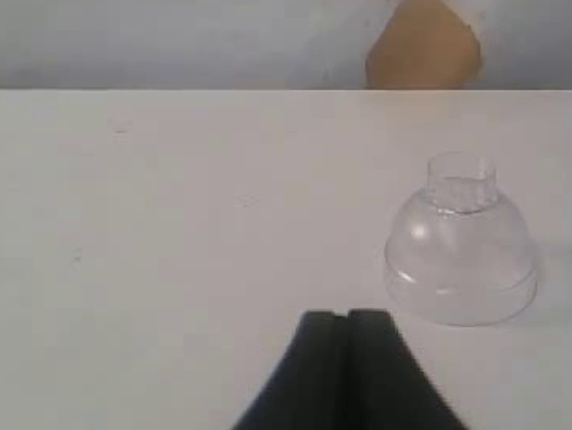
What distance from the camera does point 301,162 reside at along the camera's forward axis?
0.50m

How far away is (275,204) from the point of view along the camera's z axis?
45.6 centimetres

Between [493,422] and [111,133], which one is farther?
[111,133]

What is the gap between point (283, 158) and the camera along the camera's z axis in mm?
506

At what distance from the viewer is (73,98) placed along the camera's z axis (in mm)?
618

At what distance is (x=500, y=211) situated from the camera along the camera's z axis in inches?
14.14

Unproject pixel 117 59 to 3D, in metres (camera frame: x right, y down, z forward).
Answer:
(-0.136, -0.127, 0.633)

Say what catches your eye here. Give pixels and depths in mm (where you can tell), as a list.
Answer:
- clear domed cap (463, 245)
- desk (68, 275): 412 mm

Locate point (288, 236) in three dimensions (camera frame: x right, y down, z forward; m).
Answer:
(0.001, 0.011, 0.425)

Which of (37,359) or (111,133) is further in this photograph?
(111,133)

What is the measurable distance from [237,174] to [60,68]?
23.8cm

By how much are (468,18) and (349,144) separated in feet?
0.49

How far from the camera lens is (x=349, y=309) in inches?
14.53

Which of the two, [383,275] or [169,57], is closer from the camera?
[383,275]

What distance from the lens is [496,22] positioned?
57.2 centimetres

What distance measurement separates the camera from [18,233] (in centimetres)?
45.2

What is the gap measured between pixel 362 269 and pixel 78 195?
0.19 metres

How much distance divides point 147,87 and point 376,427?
586mm
